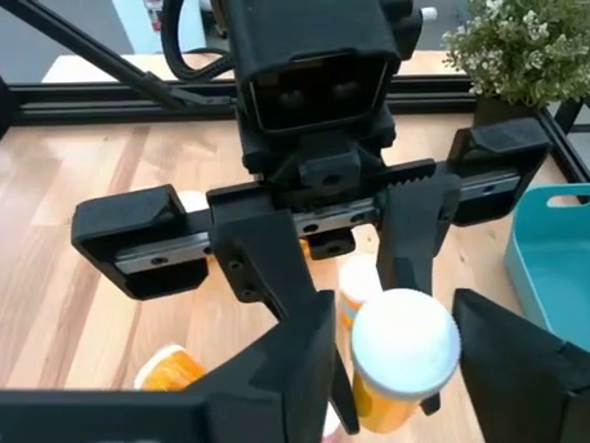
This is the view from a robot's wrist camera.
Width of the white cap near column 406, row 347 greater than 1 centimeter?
yes
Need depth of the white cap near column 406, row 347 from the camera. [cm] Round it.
approximately 9 centimeters
